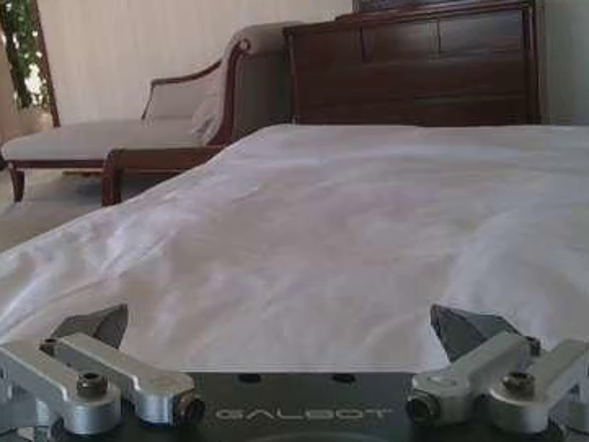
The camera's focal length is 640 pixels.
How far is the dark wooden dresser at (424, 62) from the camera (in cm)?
292.7
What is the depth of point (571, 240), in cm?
66.5
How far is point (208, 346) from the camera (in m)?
0.58
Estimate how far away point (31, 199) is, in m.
4.06
